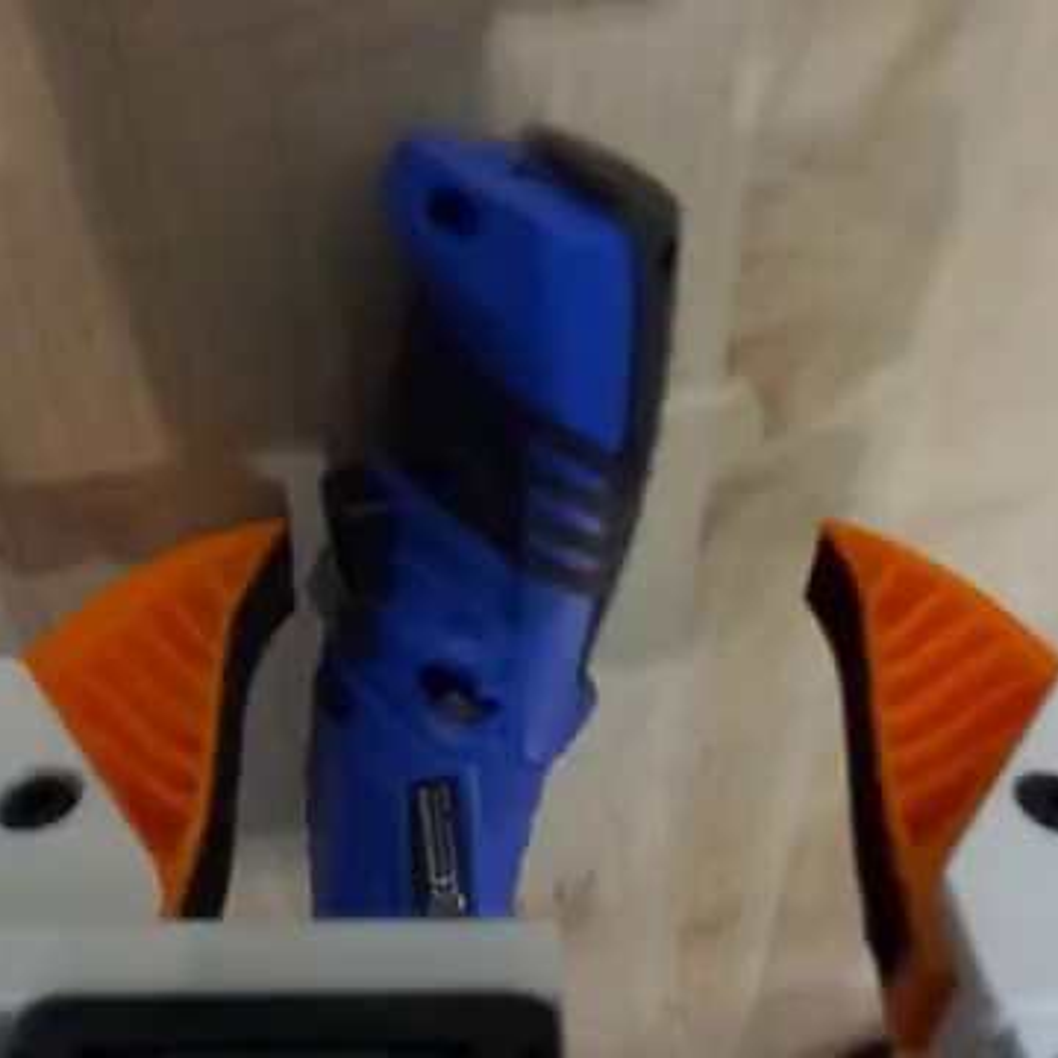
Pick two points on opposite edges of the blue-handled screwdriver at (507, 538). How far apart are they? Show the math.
True span ~ 5.1 cm
Opposite edges: (325, 501), (624, 562)
Span in the image = sqrt((624 - 325)**2 + (562 - 501)**2) = 305 px
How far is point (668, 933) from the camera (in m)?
0.353
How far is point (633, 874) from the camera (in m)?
0.323
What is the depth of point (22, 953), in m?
0.087
